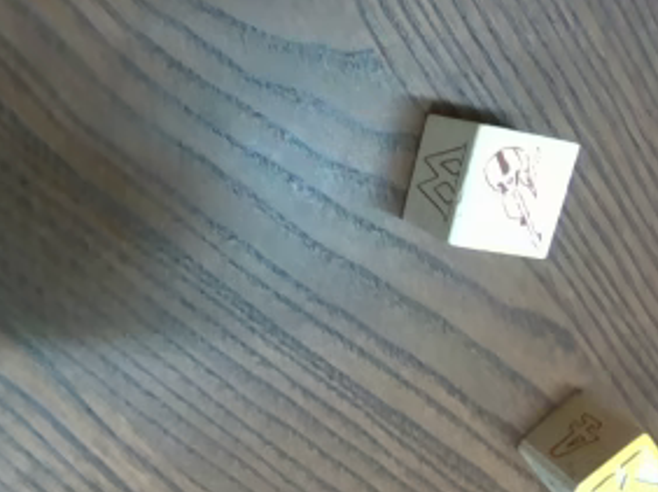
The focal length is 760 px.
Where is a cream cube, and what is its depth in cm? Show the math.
Position in the image: (488, 185)
Edge pixels: (414, 173), (560, 204)
Size in pixels = sqrt((560 - 414)**2 + (204 - 173)**2) = 149 px
Physical size ~ 3.8 cm
Distance from the camera = focal length * physical size / size in pixels = 760 * 3.8 / 149 = 19.4 cm
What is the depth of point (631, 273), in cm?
24.4
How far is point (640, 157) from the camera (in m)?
0.231
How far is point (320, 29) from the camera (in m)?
0.197
